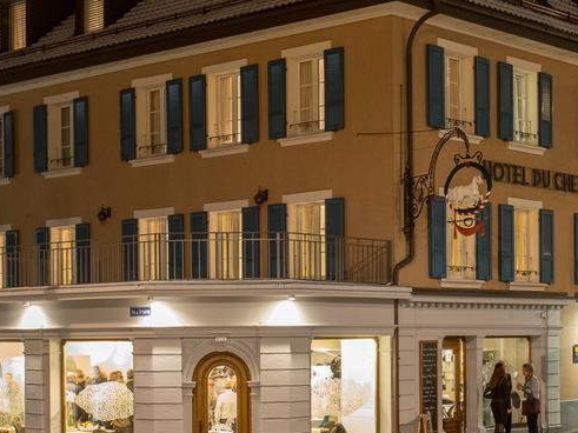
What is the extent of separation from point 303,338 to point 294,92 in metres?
6.09

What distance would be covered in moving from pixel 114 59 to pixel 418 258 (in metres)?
9.46

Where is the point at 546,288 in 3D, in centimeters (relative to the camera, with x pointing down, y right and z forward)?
(163, 581, 3173)

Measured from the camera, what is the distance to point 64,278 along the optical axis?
33.2m

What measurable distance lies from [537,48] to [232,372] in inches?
427

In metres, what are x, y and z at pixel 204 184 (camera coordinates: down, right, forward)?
(-0.72, -1.88, 31.20)

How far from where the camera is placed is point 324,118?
94.2ft

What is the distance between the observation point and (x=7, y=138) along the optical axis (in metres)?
36.4

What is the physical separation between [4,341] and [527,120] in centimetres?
1234

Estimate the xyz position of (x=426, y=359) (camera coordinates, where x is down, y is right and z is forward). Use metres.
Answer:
(2.86, 2.76, 28.32)

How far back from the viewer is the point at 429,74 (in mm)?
28220

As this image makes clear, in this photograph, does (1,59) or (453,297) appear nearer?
(453,297)

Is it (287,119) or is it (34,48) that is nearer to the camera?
(287,119)

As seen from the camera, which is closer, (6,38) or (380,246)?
(380,246)

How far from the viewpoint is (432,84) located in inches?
1114

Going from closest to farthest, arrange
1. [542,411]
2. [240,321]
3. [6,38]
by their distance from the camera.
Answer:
[240,321]
[542,411]
[6,38]

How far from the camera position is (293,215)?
29.4 meters

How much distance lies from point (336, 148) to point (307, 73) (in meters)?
1.88

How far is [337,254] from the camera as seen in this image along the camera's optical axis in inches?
1106

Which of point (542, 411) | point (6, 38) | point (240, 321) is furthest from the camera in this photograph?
point (6, 38)

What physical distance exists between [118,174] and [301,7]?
7262mm

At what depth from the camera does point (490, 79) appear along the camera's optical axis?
30.0m

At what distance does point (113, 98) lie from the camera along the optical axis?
33.6m
